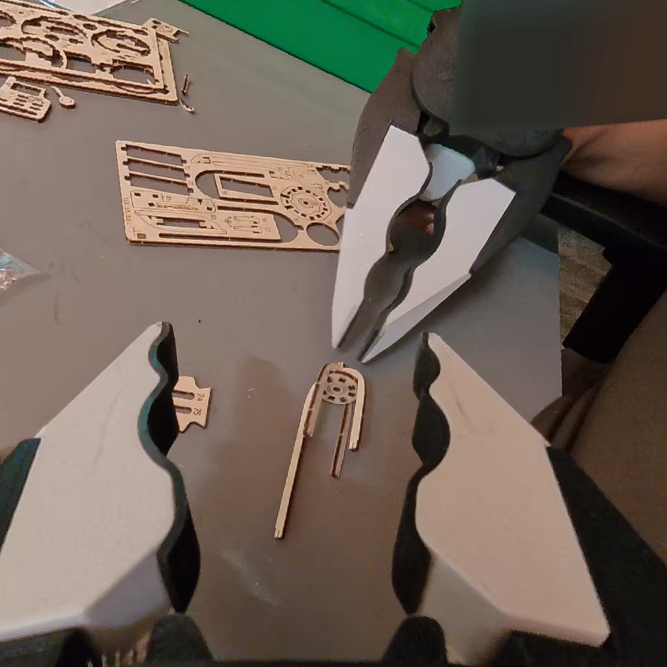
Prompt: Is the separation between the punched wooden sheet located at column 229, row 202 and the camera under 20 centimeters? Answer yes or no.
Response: No.

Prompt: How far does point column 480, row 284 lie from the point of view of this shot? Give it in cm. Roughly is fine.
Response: ~34 centimeters.

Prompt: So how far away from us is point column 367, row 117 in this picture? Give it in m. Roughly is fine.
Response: ~0.22 meters.

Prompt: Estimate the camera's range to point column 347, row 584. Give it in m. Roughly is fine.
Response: ~0.18 meters.

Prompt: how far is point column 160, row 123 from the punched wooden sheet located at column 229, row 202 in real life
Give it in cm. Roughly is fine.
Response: ~9 centimeters.

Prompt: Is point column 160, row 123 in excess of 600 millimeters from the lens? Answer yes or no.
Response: No.

